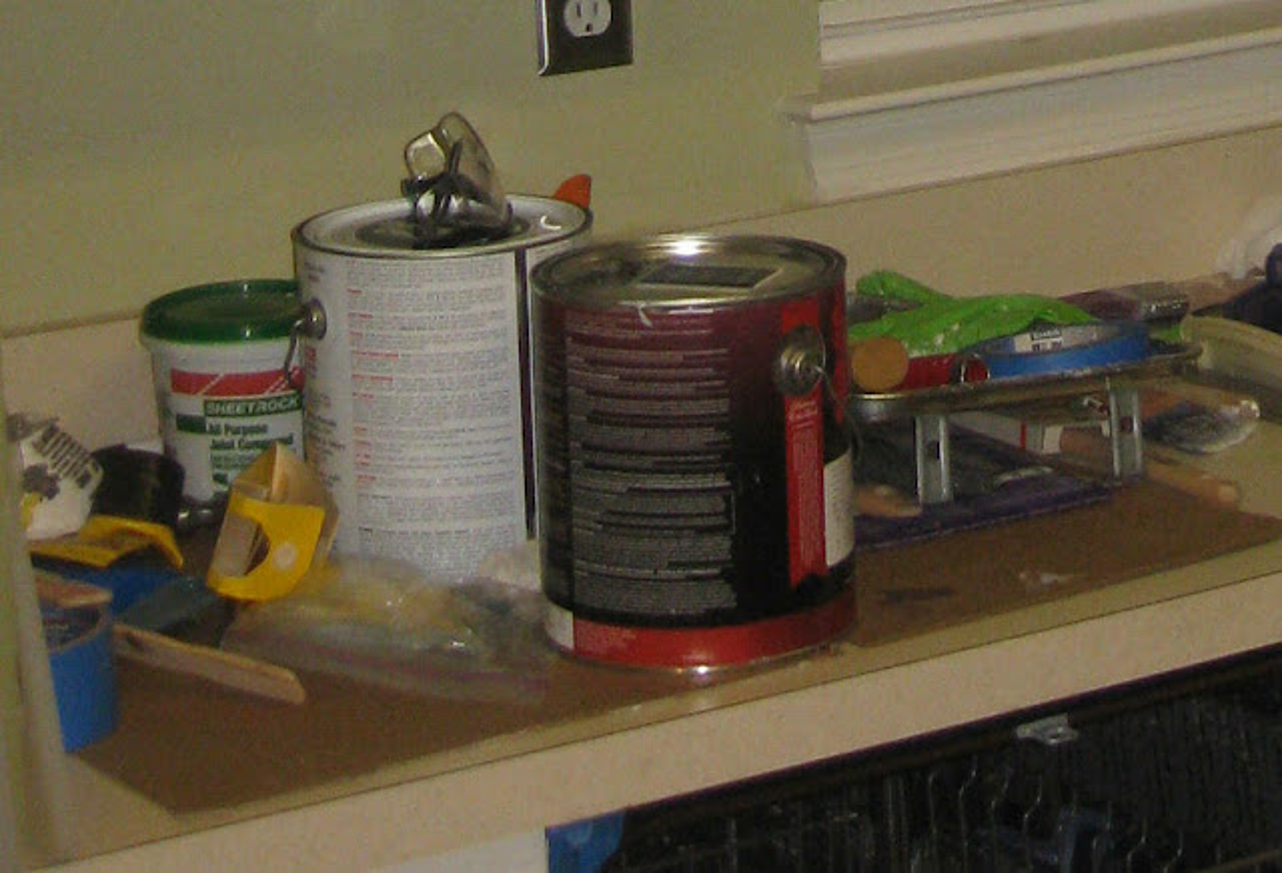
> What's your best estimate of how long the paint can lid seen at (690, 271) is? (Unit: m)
0.16 meters.
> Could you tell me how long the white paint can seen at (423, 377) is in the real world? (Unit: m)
0.20 meters.
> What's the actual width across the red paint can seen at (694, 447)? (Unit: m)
0.16 meters.
